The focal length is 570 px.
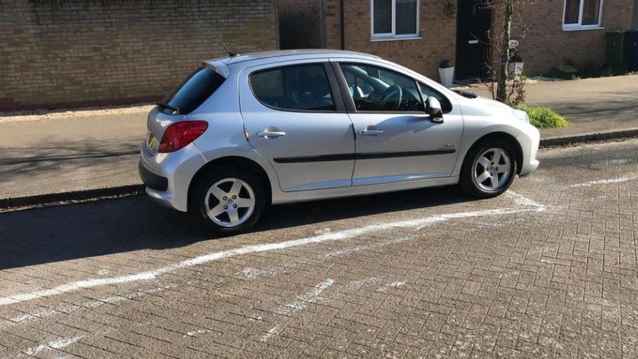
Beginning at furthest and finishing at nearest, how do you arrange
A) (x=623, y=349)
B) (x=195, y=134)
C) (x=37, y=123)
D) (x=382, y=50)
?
(x=382, y=50)
(x=37, y=123)
(x=195, y=134)
(x=623, y=349)

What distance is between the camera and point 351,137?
532 centimetres

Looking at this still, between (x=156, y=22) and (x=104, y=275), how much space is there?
28.0 feet

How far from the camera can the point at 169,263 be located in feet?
15.3

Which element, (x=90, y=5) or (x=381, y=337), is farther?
(x=90, y=5)

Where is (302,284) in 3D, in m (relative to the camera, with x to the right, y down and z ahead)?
(-0.12, 0.77, 4.17)

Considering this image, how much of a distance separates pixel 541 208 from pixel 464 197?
0.78 metres

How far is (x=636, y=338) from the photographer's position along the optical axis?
3.33 m

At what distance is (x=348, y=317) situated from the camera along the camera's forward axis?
12.1ft

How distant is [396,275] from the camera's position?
4279 millimetres

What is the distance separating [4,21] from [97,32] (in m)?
1.67

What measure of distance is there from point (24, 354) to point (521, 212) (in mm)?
4407

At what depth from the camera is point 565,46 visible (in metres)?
15.8

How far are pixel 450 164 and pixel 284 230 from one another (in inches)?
71.8

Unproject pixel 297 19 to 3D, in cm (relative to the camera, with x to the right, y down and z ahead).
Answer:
(-61, -453, 1612)

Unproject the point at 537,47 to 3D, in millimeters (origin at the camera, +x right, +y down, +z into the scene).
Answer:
(5959, -3586, 15536)

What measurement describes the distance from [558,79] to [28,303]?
1447 cm

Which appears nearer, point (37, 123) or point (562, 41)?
point (37, 123)

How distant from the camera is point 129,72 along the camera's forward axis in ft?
39.2

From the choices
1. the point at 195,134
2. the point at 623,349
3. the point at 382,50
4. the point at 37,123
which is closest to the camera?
the point at 623,349

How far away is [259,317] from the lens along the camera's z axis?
3721 mm

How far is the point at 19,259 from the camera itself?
4.85m

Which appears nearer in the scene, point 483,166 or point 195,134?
point 195,134
